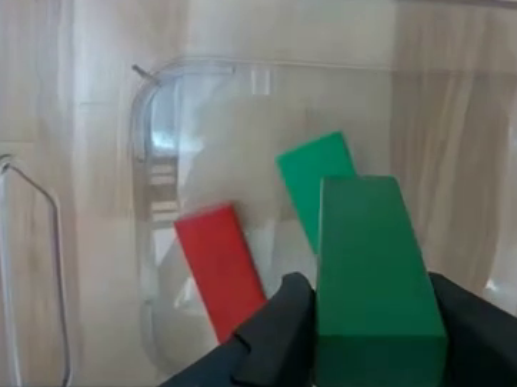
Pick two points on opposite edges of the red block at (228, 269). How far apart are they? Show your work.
Real size ≈ 2.5 cm
Opposite edges: (196, 282), (252, 261)
Apparent size = sqrt((252 - 196)^2 + (282 - 261)^2) = 60 px
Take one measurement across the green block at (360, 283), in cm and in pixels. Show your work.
Real size ≈ 2.3 cm
Opposite edges: (318, 282), (430, 285)
Apparent size = sqrt((430 - 318)^2 + (285 - 282)^2) = 112 px
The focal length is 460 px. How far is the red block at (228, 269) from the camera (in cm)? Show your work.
Distance = focal length * real size / apparent size = 460 * 2.5 / 60 = 19.2 cm
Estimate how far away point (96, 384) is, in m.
0.208
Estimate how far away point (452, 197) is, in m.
0.226
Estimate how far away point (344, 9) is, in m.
0.199
